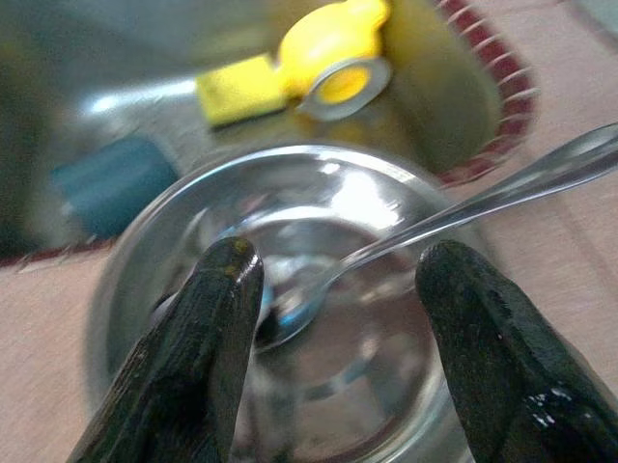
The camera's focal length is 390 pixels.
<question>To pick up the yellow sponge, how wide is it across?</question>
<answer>Around 0.086 metres across.</answer>
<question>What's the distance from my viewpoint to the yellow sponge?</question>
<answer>It's roughly 0.417 metres from the lens.</answer>
